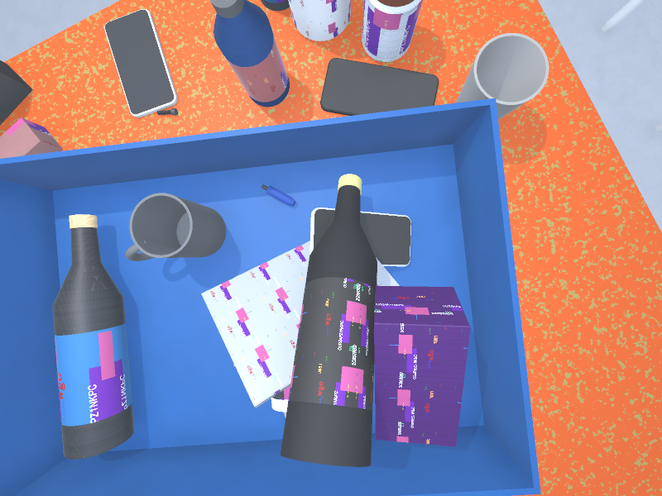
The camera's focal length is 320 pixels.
Operator: Between the bottle seen at (335, 345) and the spot at pixel (369, 43), what's the distance? I need it in mm. Return JSON.
Robot: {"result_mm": 390}
Operator: depth of the phone seen at (141, 63)
I need it in mm. Return JSON.
Robot: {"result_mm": 468}
Operator: please estimate depth for the box seen at (419, 364)
I need it in mm. Return JSON.
Robot: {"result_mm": 277}
